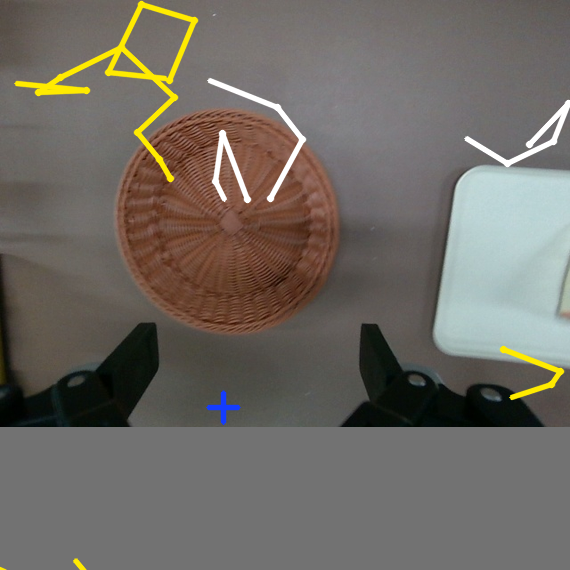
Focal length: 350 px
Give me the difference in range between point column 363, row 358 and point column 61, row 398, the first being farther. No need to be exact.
4 centimetres
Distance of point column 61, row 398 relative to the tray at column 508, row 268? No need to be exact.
52 centimetres
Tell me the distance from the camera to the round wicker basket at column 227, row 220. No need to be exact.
48 centimetres
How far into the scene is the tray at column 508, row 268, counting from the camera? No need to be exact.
47 centimetres
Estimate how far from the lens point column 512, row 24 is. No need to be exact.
43 centimetres
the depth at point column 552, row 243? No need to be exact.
46 centimetres
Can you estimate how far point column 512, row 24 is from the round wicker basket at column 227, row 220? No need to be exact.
44 centimetres
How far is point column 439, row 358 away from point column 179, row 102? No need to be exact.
52 centimetres
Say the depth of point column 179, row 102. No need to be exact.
48 centimetres
